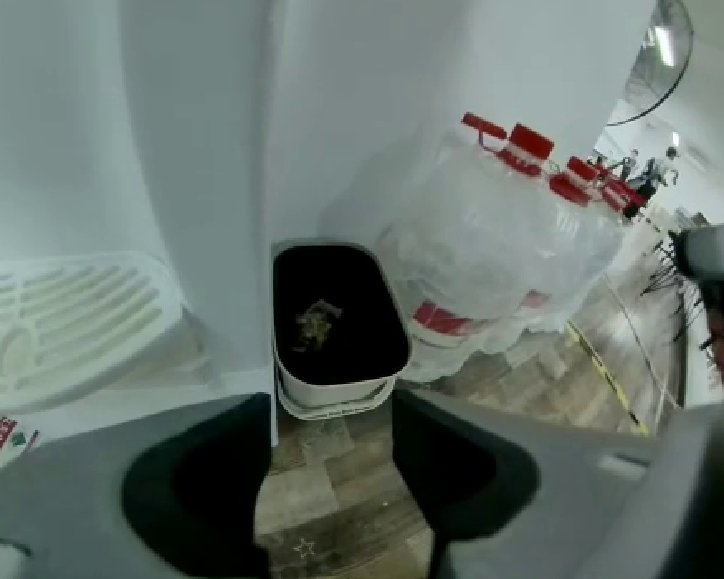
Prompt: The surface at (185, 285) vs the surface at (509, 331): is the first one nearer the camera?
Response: yes

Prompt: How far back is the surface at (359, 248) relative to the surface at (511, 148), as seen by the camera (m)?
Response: 0.181 m

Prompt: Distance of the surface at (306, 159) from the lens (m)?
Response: 0.337 m

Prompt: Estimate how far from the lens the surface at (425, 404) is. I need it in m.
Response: 0.080 m

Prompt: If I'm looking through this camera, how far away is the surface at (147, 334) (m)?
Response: 0.061 m

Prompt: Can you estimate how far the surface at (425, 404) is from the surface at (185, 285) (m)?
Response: 0.085 m

